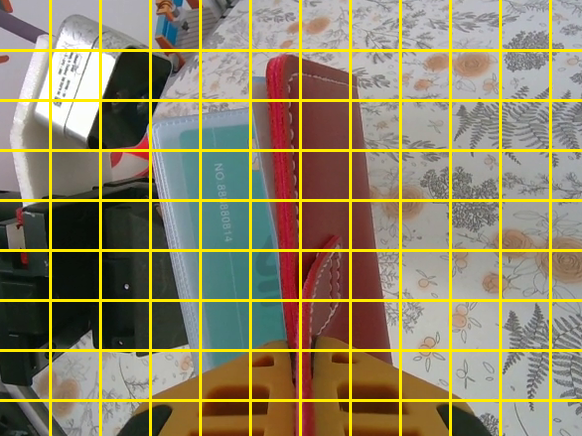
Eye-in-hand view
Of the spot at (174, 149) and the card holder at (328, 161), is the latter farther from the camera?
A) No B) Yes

A) No

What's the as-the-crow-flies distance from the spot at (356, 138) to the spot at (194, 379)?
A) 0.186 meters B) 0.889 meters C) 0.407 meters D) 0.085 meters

D) 0.085 meters

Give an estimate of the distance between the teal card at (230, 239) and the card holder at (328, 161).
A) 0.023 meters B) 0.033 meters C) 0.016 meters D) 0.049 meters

D) 0.049 meters

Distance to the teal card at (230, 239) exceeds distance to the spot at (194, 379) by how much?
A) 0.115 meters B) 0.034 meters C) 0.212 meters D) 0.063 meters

D) 0.063 meters

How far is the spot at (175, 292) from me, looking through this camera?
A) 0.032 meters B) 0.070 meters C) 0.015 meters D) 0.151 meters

D) 0.151 meters

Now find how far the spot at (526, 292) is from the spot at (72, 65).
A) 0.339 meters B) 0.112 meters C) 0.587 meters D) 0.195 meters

A) 0.339 meters

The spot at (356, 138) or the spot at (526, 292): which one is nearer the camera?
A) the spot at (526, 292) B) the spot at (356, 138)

B) the spot at (356, 138)

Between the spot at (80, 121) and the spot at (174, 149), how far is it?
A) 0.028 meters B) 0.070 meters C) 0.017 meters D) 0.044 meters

D) 0.044 meters

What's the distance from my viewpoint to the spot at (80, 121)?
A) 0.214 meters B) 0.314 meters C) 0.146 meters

C) 0.146 meters

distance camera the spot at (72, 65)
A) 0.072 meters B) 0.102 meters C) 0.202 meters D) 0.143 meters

D) 0.143 meters

